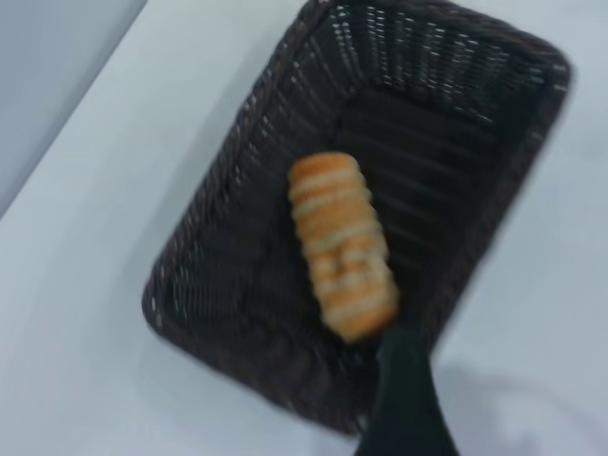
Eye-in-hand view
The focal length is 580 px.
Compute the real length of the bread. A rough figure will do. roughly 0.15 m
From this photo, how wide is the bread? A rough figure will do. roughly 0.07 m
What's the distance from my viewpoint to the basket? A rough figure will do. roughly 0.49 m
